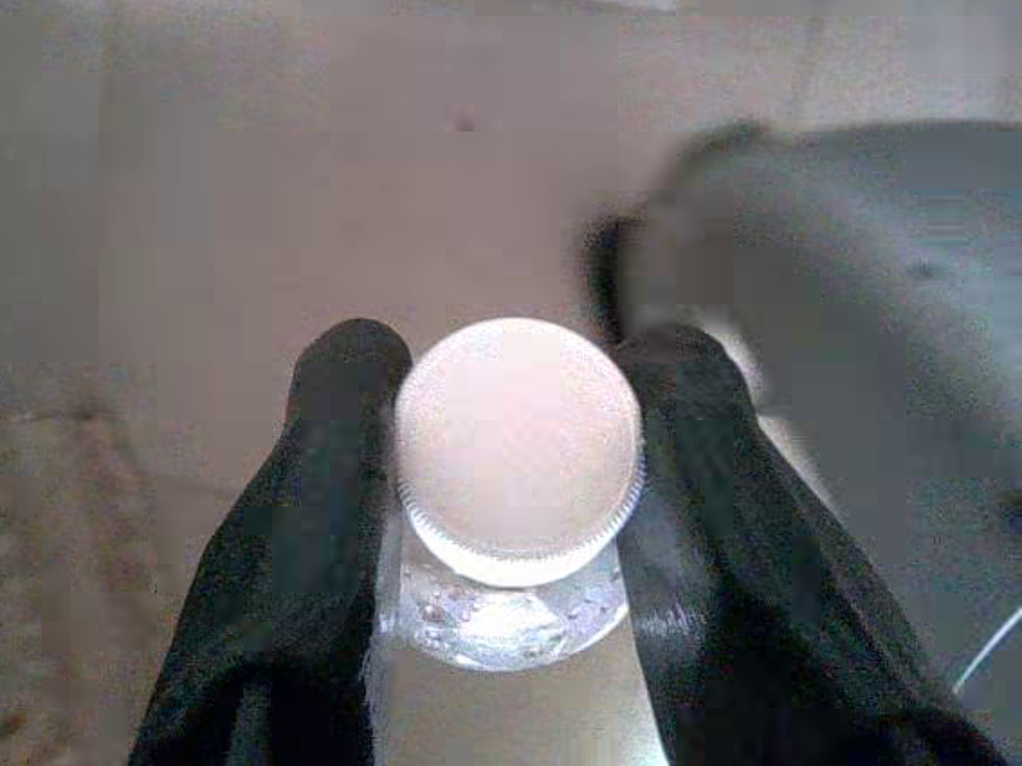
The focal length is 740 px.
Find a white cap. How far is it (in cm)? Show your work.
Pixel: (520, 415)
Edge pixels: (519, 319), (519, 586)
Apparent span = 586 - 319 = 267 px
Physical span ~ 3.0 cm
Depth = focal length * physical span / apparent span = 740 * 3.0 / 267 = 8.3 cm
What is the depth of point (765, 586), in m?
0.061
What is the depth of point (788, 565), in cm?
6.2
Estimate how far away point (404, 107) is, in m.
0.604
